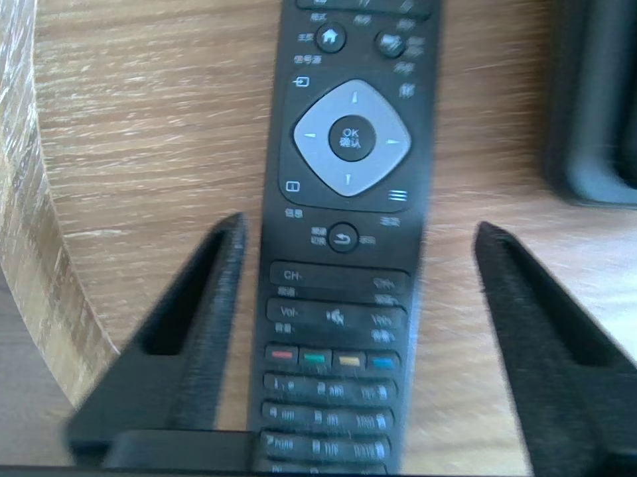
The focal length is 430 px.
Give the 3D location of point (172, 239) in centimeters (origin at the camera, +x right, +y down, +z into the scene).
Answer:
(-5.5, 0.0, 16.2)

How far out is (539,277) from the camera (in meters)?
0.101

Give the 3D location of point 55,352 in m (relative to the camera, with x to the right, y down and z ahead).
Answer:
(-0.095, 0.041, 0.155)

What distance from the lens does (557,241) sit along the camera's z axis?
159mm

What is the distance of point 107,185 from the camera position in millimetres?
161

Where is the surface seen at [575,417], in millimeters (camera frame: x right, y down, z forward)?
(44, 31, 72)

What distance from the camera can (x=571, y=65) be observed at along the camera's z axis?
0.133 metres

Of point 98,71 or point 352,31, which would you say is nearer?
point 352,31

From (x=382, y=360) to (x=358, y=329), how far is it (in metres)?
0.012

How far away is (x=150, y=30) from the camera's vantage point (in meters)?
0.161

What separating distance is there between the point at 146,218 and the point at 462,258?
0.391 ft

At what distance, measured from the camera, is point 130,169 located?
162 millimetres

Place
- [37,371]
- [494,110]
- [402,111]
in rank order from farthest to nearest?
[37,371] > [494,110] > [402,111]

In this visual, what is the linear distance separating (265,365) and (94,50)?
5.13 inches

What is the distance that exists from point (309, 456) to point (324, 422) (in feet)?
0.039

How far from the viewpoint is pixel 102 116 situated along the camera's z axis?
161 mm

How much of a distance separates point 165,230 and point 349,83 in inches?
3.36

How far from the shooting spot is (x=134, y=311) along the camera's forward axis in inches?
6.33

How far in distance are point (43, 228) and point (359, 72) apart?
0.125 m

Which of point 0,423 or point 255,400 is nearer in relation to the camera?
point 255,400

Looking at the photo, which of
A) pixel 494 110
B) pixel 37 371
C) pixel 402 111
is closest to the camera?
pixel 402 111

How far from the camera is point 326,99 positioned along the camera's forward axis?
0.132 metres

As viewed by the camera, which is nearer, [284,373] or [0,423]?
[284,373]
